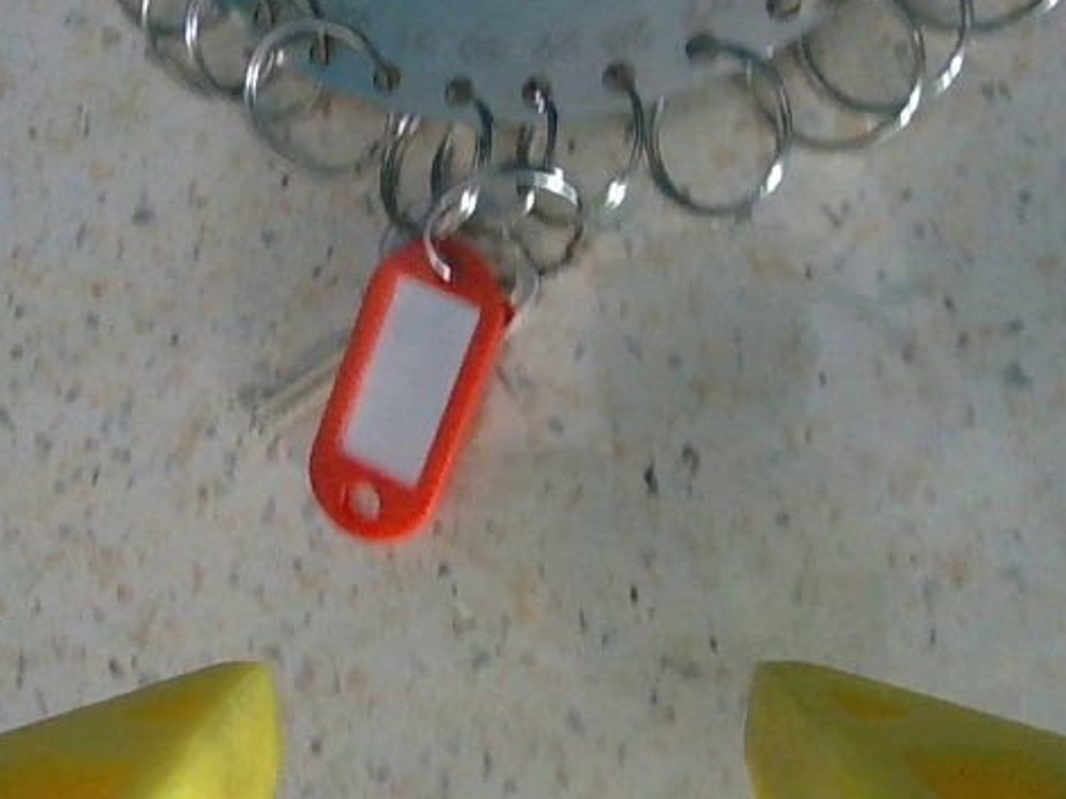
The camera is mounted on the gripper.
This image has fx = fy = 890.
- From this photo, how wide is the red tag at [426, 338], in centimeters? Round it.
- 2 centimeters
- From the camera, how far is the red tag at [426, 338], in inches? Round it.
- 5 inches
